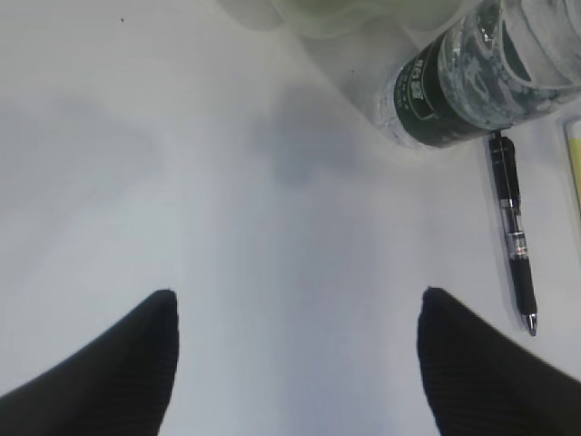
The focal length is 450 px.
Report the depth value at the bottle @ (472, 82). It's roughly 7.6in from the lens.
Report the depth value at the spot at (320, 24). It's roughly 10.6in from the lens.
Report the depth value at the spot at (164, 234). It's roughly 10.6in from the lens.
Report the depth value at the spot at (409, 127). It's roughly 10.2in from the lens.
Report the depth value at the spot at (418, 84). It's roughly 9.2in from the lens.
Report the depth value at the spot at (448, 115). It's roughly 8.8in from the lens.
